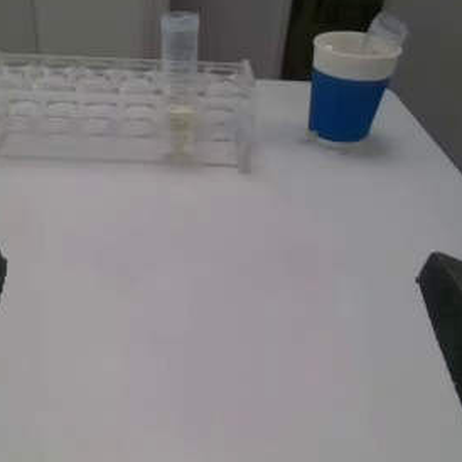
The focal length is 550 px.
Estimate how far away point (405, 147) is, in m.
0.533
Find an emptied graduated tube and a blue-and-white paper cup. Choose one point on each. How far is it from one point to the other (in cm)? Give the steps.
Emptied graduated tube: at (179, 21), depth: about 43.0 cm
Blue-and-white paper cup: at (351, 73), depth: about 47.7 cm
Offset in the image plane: about 15.3 cm
Depth offset = 47.7 - 43.0 = 4.7 cm
Straight-line distance = sqrt(offset in the image plane^2 + depth offset^2) = sqrt(15.3^2 + 4.7^2) = 16.0 cm
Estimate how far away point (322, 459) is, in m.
0.263
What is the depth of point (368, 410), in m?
0.287
